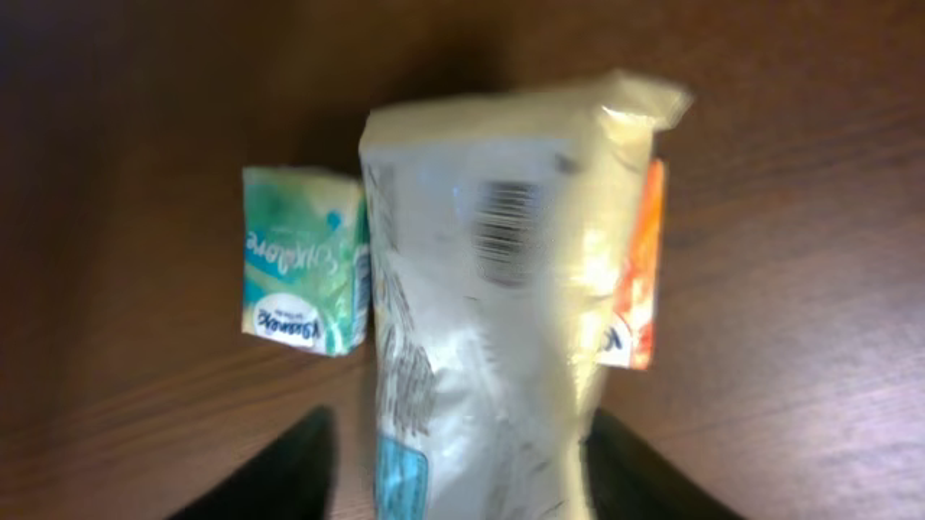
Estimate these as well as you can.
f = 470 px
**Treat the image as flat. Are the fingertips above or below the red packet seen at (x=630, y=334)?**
The fingertips appear below the red packet seen at (x=630, y=334) in the image.

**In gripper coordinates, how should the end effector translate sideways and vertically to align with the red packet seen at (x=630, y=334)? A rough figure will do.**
It's 6 centimeters to the right and 2 centimeters down.

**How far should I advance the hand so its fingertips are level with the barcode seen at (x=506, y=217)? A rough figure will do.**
I'd say 5 centimeters.

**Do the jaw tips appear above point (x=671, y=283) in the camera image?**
No.

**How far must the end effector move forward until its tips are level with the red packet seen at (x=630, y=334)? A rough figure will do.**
Around 7 centimeters forward.

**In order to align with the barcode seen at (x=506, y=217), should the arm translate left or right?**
Right, I think.

